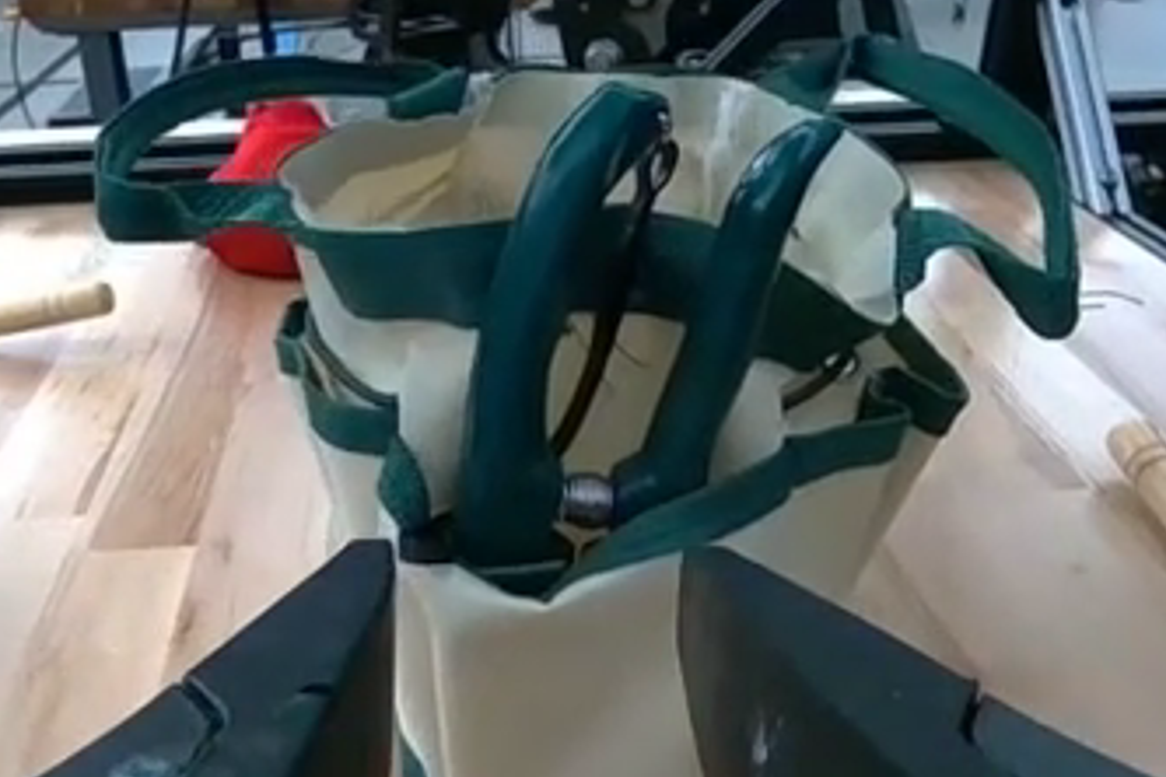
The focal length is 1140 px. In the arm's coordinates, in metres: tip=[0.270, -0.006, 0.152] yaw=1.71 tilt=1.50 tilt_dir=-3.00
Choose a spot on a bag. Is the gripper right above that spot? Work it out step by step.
Bag: pixel (607, 446)
Going straight down, the gripper lands: below the image
Offset right in the image ≈ 0.019 m
Offset up in the image ≈ 0.101 m
Image right, in the arm's axes = (cos(yaw), sin(yaw)) = (cos(1.71), sin(1.71)) = (-0.139, 0.990)
Image up, in the arm's axes = (-sin(yaw), cos(yaw)) = (-0.990, -0.139)
Move = offset right × image right + offset up × image up = 0.019 × (-0.139, 0.990) + 0.101 × (-0.990, -0.139) = (-0.103, 0.005) m
Target = tip + move = (0.270, -0.006) + (-0.103, 0.005) = (0.167, -0.001) m
Distance to move = √((-0.103)² + 0.005²) = 0.103 m
Lined up (within 0.02 m)? 0.103 ≥ 0.02, so no
